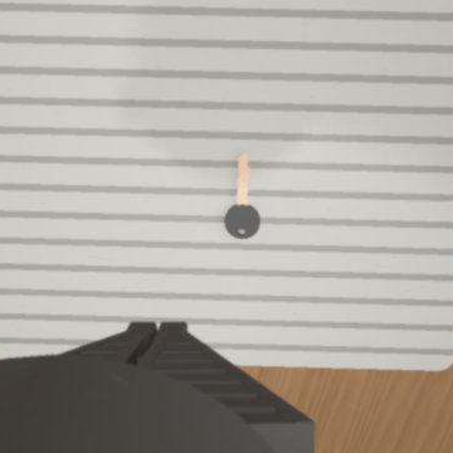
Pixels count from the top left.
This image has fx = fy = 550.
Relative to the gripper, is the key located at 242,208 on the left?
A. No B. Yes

A. No

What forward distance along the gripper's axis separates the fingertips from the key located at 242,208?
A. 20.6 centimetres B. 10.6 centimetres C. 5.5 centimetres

A. 20.6 centimetres

